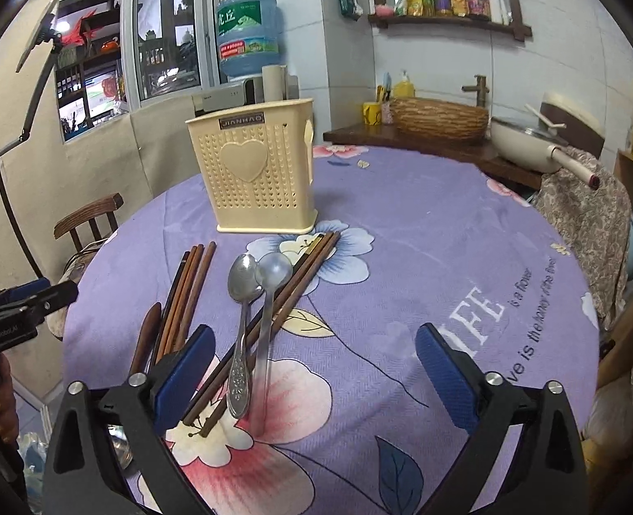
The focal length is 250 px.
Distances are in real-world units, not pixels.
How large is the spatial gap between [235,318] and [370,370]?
120 mm

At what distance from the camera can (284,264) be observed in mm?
236

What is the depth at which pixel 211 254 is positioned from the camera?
282mm

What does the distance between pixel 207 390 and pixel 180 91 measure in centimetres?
120.7

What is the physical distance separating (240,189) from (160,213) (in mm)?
224

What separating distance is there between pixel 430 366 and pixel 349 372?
0.255 feet

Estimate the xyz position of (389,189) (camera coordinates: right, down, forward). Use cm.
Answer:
(12.0, -11.1, 39.7)

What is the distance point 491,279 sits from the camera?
0.212m

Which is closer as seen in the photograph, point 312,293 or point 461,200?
point 312,293

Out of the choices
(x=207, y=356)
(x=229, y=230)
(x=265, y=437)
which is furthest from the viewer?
(x=229, y=230)

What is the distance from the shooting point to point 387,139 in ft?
2.477

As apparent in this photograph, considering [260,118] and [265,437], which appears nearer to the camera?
[265,437]

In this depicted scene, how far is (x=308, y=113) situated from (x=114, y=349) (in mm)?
315

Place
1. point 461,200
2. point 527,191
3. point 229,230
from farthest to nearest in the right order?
1. point 527,191
2. point 461,200
3. point 229,230

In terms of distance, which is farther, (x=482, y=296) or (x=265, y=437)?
(x=482, y=296)

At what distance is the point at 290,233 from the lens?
12.16 inches

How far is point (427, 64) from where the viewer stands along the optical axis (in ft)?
2.728

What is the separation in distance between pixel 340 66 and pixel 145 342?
3.633 feet

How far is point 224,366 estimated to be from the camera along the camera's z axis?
167 mm

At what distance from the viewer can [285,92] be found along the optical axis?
2.497 ft

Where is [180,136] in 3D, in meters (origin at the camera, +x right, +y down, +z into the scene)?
(-0.594, -0.524, 0.902)

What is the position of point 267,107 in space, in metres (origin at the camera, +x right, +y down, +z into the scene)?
(-0.048, -0.148, 0.216)

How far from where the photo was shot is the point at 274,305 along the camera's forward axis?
213mm
